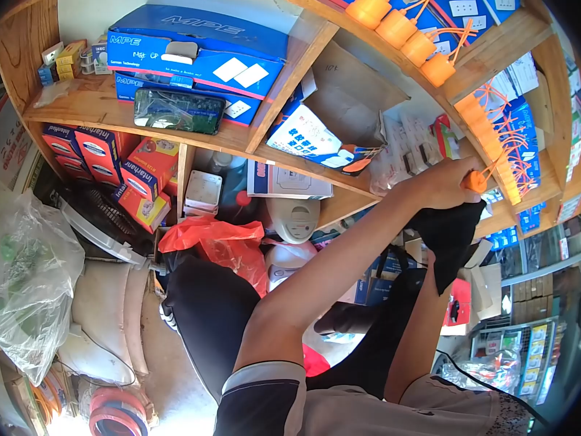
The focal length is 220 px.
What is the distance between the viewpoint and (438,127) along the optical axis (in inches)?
19.45

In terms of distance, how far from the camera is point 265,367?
0.557 ft

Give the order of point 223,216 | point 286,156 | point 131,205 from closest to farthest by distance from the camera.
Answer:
point 286,156 → point 131,205 → point 223,216

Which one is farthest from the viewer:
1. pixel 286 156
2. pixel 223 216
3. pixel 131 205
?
pixel 223 216

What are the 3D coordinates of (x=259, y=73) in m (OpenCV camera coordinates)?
(-0.045, -0.222, 0.290)

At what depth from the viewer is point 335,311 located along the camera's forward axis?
2.758ft

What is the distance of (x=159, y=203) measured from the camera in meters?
0.60

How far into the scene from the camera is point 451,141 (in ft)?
1.60

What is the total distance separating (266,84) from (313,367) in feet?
2.31

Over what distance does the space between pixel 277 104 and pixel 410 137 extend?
1.130 feet

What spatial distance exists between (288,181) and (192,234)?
312 mm

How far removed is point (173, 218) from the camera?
0.72 metres

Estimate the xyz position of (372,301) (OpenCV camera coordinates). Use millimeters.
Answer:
(277, 276, 673)

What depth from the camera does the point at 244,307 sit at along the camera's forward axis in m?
0.26

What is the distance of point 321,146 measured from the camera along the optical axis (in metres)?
0.38

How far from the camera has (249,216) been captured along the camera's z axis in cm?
75.5

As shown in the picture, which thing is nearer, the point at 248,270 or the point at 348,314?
the point at 248,270

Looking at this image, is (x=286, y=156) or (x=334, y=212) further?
(x=334, y=212)

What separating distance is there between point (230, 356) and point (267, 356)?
0.211 feet

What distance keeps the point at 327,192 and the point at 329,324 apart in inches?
20.37

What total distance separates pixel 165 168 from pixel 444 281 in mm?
696

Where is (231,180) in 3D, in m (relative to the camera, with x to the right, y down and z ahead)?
(-0.203, -0.130, 0.742)
